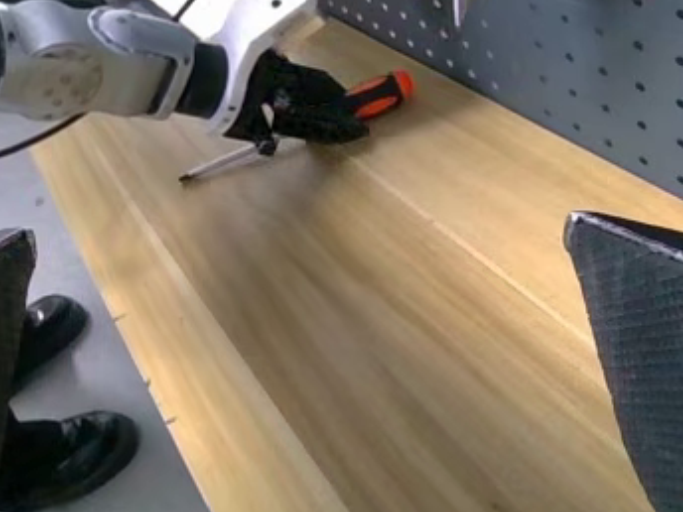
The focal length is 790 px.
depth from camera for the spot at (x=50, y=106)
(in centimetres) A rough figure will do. 42
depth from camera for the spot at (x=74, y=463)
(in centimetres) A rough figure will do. 116
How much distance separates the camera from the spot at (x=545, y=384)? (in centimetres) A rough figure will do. 38
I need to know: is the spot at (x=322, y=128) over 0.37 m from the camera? yes
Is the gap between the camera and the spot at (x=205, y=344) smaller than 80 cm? yes
